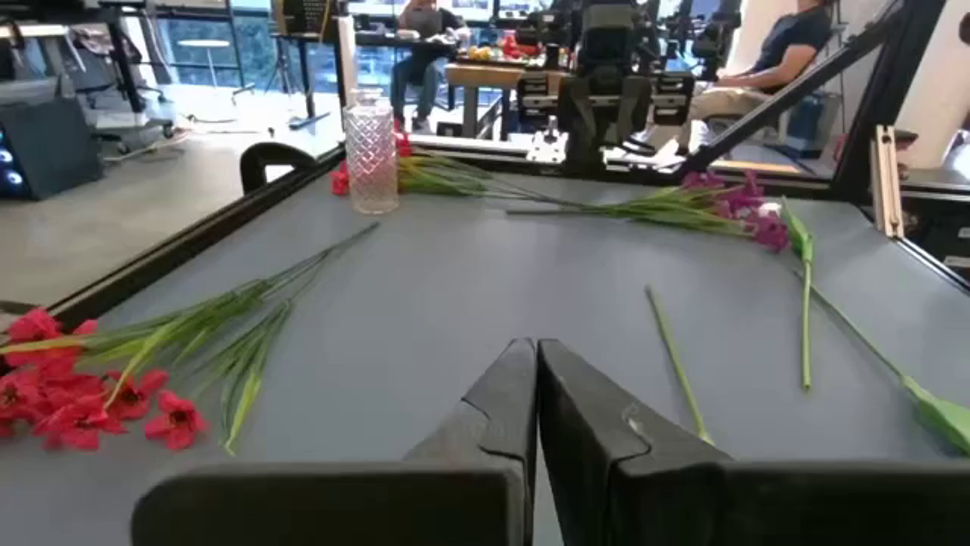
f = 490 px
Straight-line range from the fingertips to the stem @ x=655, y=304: 34.1 cm.
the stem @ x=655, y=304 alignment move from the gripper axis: 13.2 cm right; 11.1 cm down.
